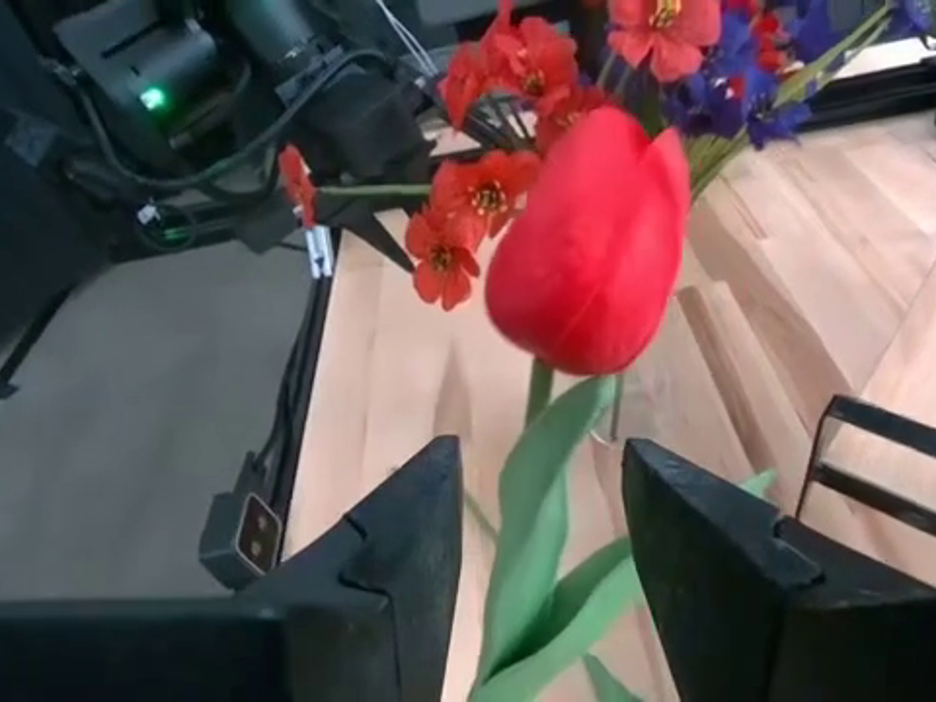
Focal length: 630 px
If the left half of the photo were blacked out, could you still see the bloom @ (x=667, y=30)?
Yes.
If you kept only the pixel columns with index above width / 2, would the bloom still be visible?
Yes.
When a scanner sweeps this picture from top to bottom, does it reach the blossom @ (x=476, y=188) earlier than the bloom?
No.
Would a line sliding down from the top of the photo reach the bloom before the blossom?
Yes.
